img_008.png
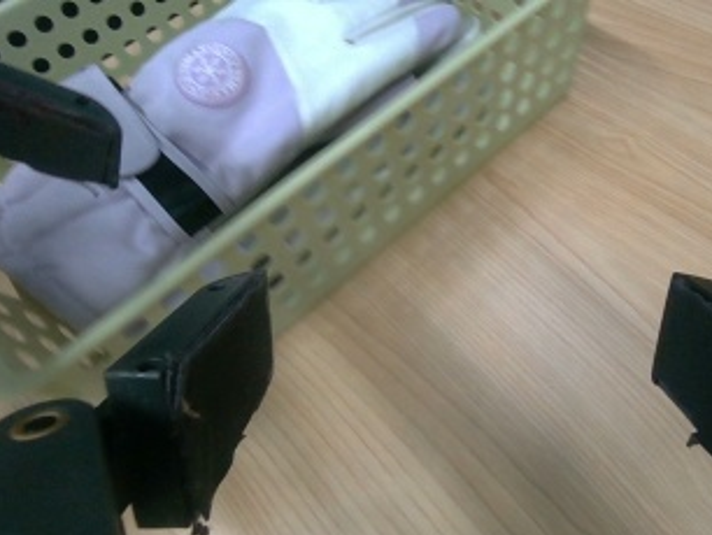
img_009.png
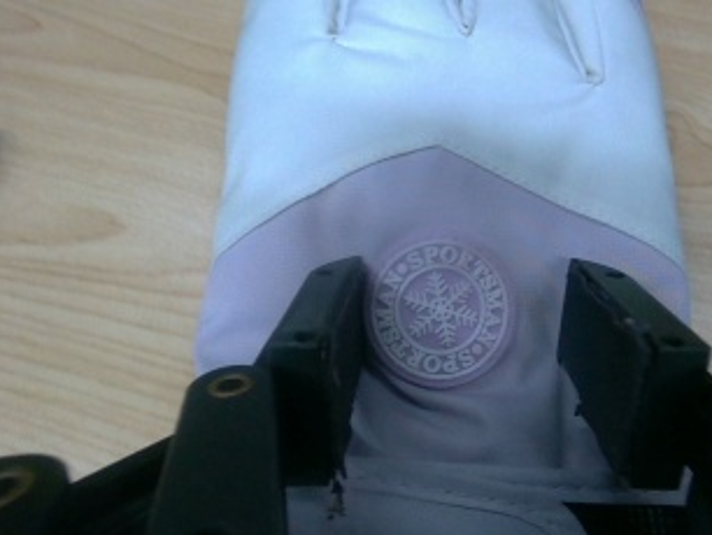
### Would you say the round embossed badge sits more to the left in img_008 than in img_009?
Yes.

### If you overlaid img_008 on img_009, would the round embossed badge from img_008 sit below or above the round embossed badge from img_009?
Above.

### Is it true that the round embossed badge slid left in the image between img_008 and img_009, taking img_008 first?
No.

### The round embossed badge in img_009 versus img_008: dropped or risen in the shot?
Dropped.

